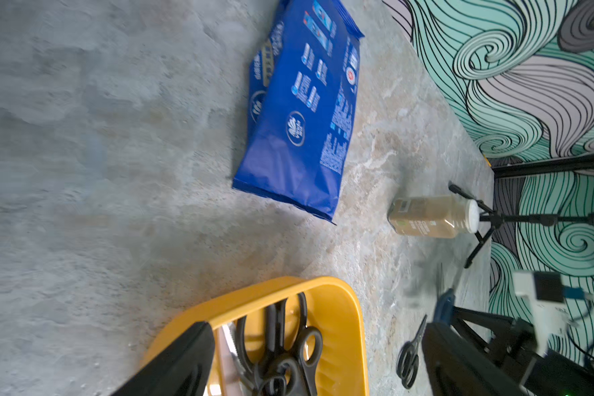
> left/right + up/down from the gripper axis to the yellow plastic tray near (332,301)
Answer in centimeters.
1.3 centimeters to the right, then 7.9 centimeters down.
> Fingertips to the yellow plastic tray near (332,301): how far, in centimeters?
Roughly 11.7 centimeters.
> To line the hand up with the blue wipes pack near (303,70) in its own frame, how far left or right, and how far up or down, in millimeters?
13 millimeters to the left, then 97 millimeters up.
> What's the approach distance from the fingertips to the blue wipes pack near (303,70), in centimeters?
Roughly 16.3 centimeters.
